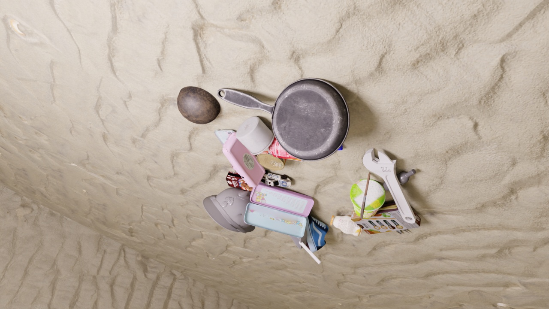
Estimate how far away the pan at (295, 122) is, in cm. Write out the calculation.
Edges: (229, 88), (318, 159)
Physical span ~ 26.7 cm
Span in pixels = sqrt((318 - 229)**2 + (159 - 88)**2) = 114 px
Focal length ~ 390 px
Depth = focal length * physical span / span in pixels = 390 * 26.7 / 114 = 91.3 cm
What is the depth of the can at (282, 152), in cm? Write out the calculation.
Edges: (274, 138), (301, 161)
Physical span ~ 9.5 cm
Span in pixels = sqrt((301 - 274)**2 + (161 - 138)**2) = 35 px
Depth = focal length * physical span / span in pixels = 390 * 9.5 / 35 = 105.9 cm
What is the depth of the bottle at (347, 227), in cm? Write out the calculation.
Edges: (332, 216), (360, 233)
Physical span ~ 11.2 cm
Span in pixels = sqrt((360 - 332)**2 + (233 - 216)**2) = 33 px
Depth = focal length * physical span / span in pixels = 390 * 11.2 / 33 = 132.4 cm
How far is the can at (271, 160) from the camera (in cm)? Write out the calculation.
Edges: (256, 155), (283, 168)
Physical span ~ 8.7 cm
Span in pixels = sqrt((283 - 256)**2 + (168 - 155)**2) = 30 px
Depth = focal length * physical span / span in pixels = 390 * 8.7 / 30 = 113.1 cm
